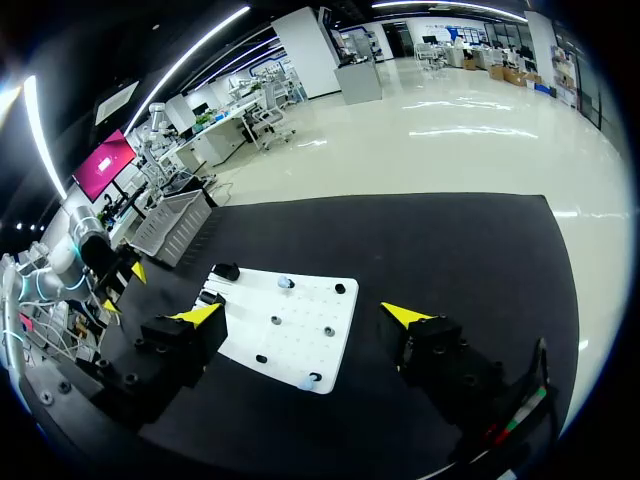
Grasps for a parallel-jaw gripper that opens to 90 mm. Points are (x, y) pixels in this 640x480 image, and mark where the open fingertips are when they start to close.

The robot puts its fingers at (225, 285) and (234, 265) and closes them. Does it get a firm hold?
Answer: Yes

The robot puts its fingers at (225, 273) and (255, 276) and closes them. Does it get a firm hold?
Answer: No

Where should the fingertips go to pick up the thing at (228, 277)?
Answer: [[215, 276], [247, 274]]

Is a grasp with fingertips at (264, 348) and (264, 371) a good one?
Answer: Yes

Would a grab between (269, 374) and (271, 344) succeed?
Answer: No

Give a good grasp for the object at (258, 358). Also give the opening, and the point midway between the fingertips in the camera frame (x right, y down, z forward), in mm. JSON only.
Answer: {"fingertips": [[259, 370], [267, 348]], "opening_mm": 35, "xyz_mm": [-61, 173, 248]}

